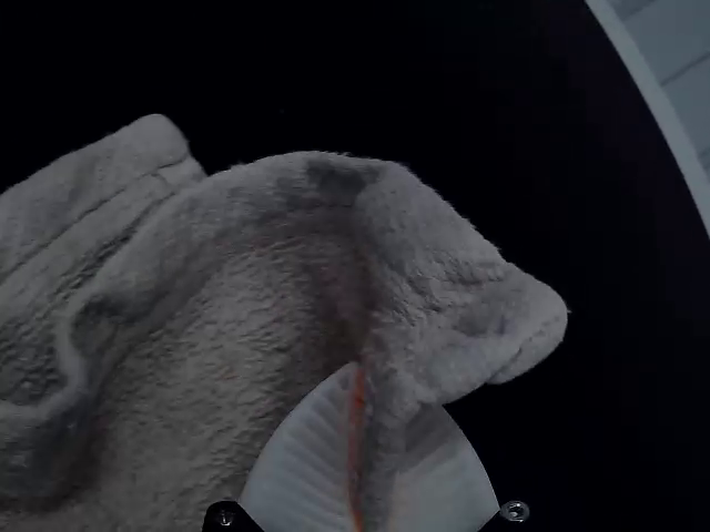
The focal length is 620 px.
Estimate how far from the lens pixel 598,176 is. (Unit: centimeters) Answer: 40cm
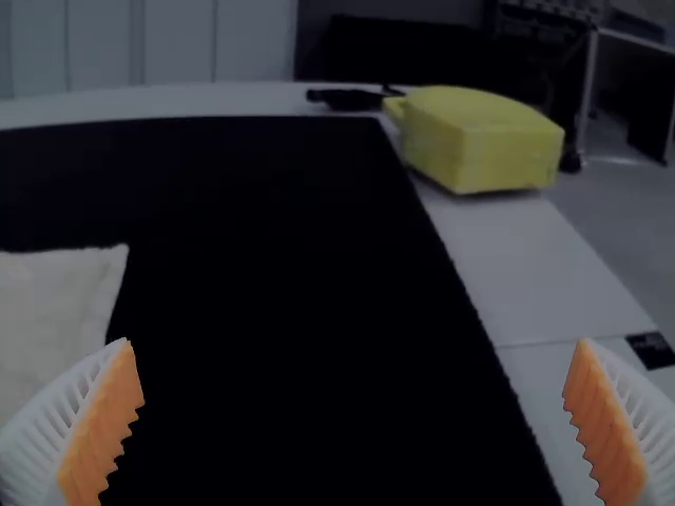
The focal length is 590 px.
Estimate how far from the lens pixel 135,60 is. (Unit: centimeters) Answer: 331cm
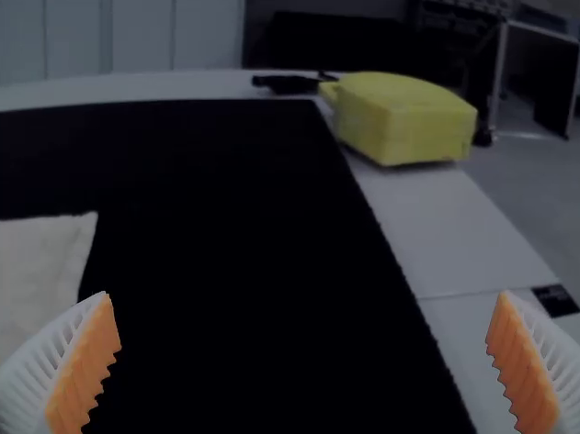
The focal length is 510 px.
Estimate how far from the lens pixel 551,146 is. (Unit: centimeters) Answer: 311cm
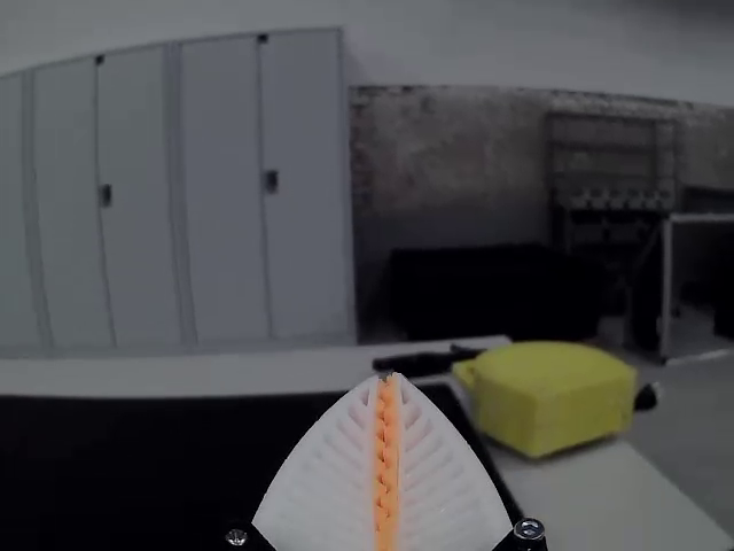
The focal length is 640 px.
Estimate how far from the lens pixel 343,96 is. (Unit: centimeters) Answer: 347cm
